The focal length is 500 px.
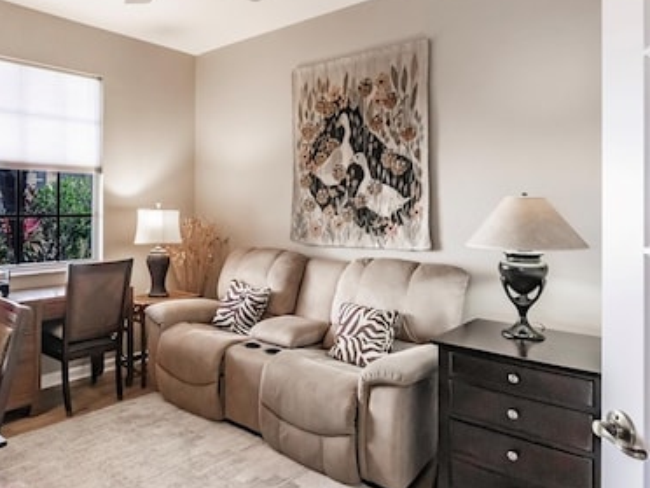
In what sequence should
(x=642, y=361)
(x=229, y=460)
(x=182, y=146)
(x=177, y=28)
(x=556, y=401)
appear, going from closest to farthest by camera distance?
(x=642, y=361)
(x=556, y=401)
(x=229, y=460)
(x=177, y=28)
(x=182, y=146)

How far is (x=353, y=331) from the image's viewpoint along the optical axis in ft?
9.62

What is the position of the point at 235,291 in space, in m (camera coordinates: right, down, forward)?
(-0.68, 0.35, 3.66)

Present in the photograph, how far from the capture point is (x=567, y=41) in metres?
2.87

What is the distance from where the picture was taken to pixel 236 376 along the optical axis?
2.98 m

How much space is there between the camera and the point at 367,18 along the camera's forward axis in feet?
11.6

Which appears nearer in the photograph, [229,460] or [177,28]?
[229,460]

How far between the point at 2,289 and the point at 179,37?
2520mm

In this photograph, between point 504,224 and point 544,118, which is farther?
point 544,118

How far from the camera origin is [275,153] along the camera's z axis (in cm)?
407

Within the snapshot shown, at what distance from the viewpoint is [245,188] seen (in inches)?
169

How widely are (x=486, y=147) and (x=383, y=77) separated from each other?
829 millimetres

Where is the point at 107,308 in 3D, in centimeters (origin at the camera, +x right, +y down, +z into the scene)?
(-152, 45, 328)

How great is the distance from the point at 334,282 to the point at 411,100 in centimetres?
131

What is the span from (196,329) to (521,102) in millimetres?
2431

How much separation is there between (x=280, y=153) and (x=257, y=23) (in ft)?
3.46

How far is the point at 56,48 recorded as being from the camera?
344 cm

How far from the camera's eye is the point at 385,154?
3.47 m

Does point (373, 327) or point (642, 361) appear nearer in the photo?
point (642, 361)

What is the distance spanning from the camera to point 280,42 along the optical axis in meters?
3.97

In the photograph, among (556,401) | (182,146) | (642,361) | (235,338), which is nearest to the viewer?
(642,361)

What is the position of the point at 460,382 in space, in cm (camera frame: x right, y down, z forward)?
(57, 60, 241)

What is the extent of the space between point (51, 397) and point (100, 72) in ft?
8.40
